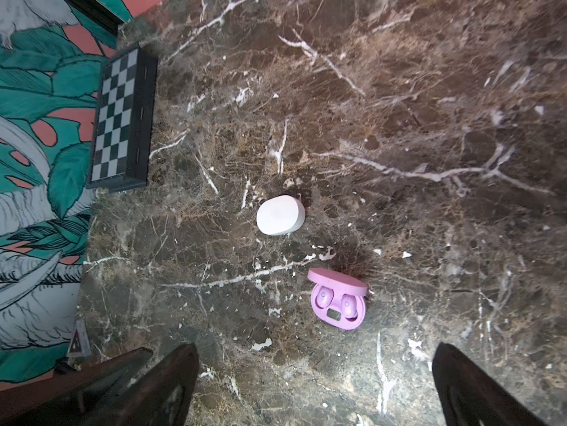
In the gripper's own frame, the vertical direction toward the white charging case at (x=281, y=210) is down.
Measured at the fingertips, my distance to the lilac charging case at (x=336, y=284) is 12.0 centimetres.
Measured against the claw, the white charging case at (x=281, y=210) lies left.
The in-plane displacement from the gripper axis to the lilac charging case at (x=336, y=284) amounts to 2.2 centimetres to the right and 5.6 centimetres down.
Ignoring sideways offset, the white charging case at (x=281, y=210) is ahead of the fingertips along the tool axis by 19.3 centimetres.
